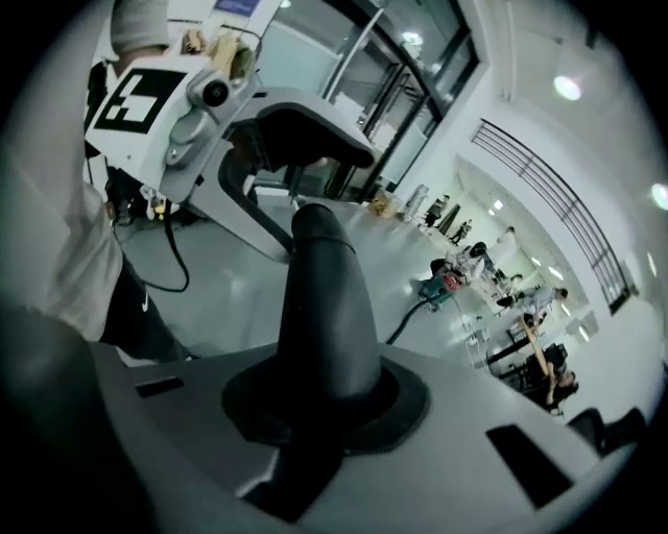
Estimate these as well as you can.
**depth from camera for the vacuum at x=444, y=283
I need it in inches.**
~66.9 inches

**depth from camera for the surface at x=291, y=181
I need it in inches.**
~84.4 inches

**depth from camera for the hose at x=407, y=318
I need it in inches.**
~57.7 inches

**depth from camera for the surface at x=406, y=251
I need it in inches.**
~108.0 inches

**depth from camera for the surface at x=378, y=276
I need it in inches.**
~71.3 inches

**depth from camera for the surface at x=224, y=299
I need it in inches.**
~37.0 inches

